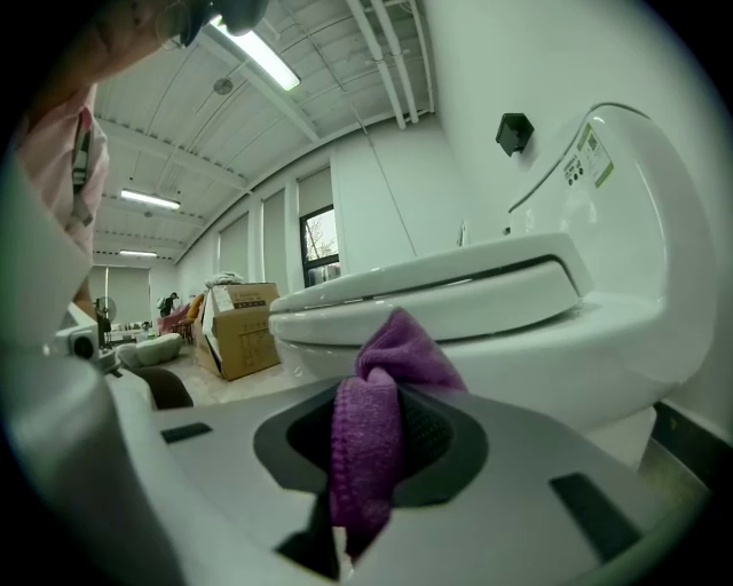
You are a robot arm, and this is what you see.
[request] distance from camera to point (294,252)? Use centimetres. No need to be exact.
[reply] Around 242 centimetres.
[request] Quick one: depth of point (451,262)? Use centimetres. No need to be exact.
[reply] Point (451,262) sits about 11 centimetres away.
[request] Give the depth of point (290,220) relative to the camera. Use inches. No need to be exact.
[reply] The depth is 94 inches.
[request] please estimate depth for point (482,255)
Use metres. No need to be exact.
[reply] 0.10 metres or so.
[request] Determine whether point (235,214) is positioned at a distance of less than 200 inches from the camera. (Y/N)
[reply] Y
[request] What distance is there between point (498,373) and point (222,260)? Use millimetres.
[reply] Looks like 4757 millimetres.
